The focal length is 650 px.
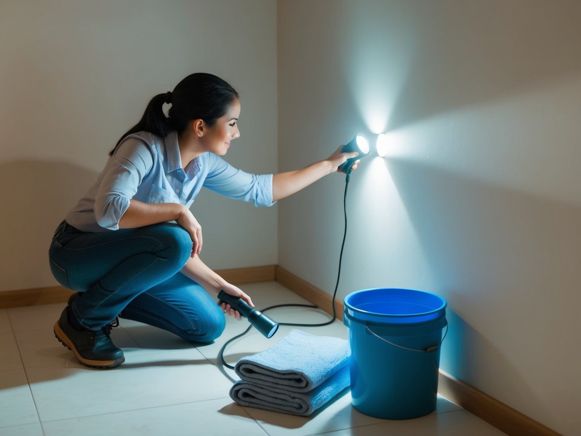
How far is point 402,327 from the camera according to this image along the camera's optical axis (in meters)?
1.57

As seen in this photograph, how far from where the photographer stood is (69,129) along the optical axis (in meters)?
2.66

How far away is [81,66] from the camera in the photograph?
2638mm

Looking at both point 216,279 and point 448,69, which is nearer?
point 448,69

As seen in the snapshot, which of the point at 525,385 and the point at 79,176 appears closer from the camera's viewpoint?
the point at 525,385

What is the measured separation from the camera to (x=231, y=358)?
2.06 metres

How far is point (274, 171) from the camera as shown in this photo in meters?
3.02

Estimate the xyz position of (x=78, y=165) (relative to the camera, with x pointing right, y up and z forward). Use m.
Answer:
(-0.87, 0.21, 2.69)

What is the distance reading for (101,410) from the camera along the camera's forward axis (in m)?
1.69

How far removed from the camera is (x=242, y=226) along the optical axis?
119 inches

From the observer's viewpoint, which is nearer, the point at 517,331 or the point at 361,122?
the point at 517,331

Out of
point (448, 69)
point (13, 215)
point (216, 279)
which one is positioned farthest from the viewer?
point (13, 215)

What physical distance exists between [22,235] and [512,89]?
2.00 meters

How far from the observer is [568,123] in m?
1.35

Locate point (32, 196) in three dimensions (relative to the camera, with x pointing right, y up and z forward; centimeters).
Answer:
(-104, 9, 264)

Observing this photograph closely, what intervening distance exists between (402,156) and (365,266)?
450 millimetres

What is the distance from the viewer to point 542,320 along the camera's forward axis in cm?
145

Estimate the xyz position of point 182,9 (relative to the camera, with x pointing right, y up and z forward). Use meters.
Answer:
(-0.46, 0.88, 2.76)

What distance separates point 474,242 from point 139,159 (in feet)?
3.12

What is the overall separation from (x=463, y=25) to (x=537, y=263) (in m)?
0.62

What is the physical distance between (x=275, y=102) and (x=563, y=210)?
1.80 metres

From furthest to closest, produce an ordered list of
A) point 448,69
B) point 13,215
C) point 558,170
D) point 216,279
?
point 13,215, point 216,279, point 448,69, point 558,170

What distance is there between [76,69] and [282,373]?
63.7 inches
